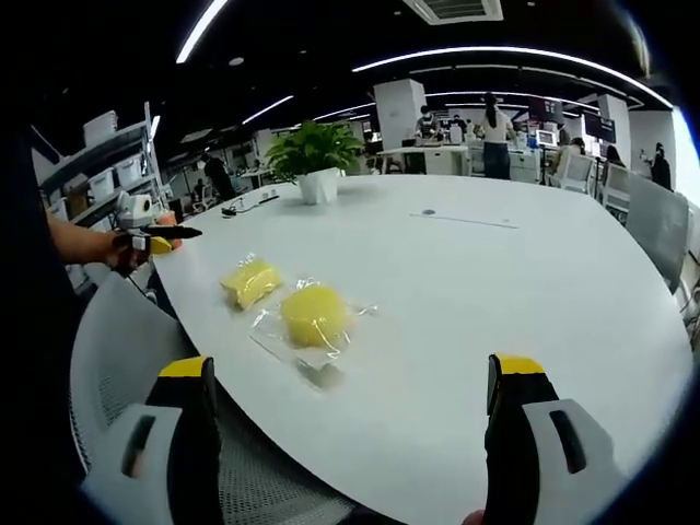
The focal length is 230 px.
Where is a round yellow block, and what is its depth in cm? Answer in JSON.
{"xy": [314, 314], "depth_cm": 25.7}
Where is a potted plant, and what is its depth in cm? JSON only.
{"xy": [312, 155], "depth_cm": 75.3}
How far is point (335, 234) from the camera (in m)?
0.569
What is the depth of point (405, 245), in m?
0.456
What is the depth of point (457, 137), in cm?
433.3
